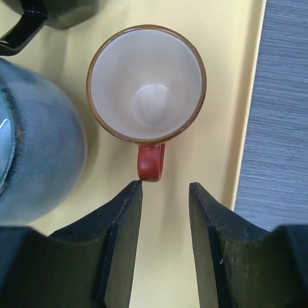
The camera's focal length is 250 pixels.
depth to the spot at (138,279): 18.3 cm.
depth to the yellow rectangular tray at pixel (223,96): 18.2 cm.
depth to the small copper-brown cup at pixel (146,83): 14.5 cm.
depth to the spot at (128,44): 12.7 cm.
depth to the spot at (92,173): 18.9 cm.
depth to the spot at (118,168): 18.7 cm.
